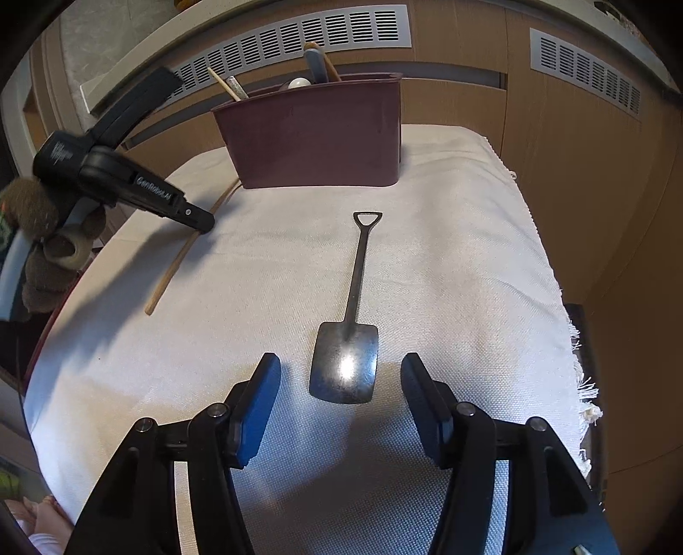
Depth check: is the black shovel-shaped spoon near x=345, y=358 in front of the point at x=244, y=120 from the camera's point of view?
Answer:
Yep
distance from camera to the point at x=345, y=214? Give it in inches.
Answer:
8.3 inches or so.
Compare the depth of the point at x=254, y=393 and the point at x=123, y=245; which is closer to the camera?
Answer:
The point at x=254, y=393.
Estimate depth: the point at x=499, y=414. Give it in inches.
Answer:
Approximately 3.7 inches.
